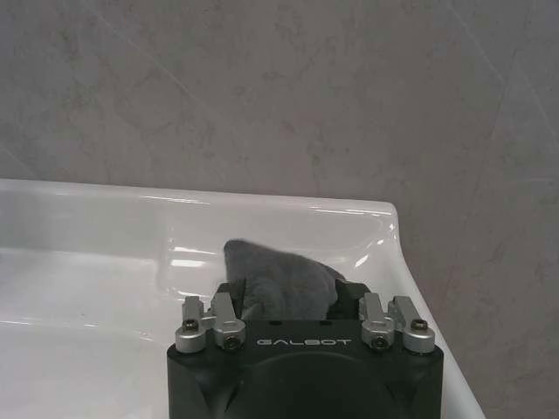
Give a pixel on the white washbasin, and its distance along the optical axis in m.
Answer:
[79, 236], 0.338 m

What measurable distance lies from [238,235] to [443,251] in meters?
0.22

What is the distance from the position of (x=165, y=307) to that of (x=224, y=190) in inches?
4.86

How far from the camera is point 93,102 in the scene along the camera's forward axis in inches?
12.36

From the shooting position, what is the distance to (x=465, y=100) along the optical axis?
29.9cm

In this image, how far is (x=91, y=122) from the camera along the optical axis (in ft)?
1.06

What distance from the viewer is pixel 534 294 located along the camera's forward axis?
382 mm

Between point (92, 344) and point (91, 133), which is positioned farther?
point (91, 133)

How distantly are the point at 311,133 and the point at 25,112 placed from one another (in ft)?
0.89

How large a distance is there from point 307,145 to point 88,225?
0.23 m

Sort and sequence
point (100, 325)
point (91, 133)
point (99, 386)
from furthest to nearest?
point (91, 133) → point (100, 325) → point (99, 386)

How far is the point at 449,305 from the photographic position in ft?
1.30

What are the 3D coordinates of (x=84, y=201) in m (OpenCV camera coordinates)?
(-0.185, -0.010, 0.330)

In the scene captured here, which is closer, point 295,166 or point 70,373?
point 70,373

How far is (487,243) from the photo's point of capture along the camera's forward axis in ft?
1.18

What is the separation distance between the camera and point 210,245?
1.078 feet

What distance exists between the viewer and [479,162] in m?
0.32

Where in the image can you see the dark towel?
(285, 277)

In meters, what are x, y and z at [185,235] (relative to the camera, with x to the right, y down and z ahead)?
(-0.086, 0.023, 0.329)
